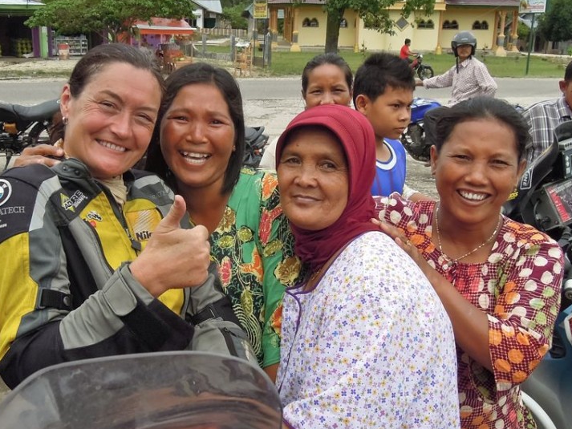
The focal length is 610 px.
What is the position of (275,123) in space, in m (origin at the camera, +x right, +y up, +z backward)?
(-0.18, 1.55, -10.34)

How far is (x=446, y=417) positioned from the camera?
51.2 inches

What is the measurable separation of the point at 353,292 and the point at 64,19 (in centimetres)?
2244

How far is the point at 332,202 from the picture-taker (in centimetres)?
143

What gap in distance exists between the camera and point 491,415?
5.39 ft

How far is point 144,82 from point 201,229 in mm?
453

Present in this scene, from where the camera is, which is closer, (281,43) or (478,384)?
(478,384)

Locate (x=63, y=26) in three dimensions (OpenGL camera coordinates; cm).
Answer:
(-798, 678, -2120)

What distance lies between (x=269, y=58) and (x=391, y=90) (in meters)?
19.9

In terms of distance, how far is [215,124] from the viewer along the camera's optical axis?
6.01 ft

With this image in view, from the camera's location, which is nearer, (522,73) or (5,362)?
(5,362)

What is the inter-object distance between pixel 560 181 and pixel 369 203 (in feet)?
4.51

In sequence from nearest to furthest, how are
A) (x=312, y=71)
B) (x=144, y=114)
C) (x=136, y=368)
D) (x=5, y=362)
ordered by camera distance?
(x=136, y=368) → (x=5, y=362) → (x=144, y=114) → (x=312, y=71)

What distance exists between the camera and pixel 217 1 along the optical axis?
53.7 m

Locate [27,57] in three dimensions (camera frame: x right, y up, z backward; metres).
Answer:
(-11.53, 7.03, -26.23)

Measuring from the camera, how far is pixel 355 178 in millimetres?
1428

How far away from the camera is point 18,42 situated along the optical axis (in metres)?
26.8

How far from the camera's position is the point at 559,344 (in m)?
2.32

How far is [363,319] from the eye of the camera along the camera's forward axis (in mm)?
1169

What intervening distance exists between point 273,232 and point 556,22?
160 ft

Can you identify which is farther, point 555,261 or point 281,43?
point 281,43

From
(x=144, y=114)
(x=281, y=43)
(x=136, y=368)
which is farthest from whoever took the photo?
(x=281, y=43)

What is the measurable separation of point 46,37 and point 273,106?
1816 centimetres
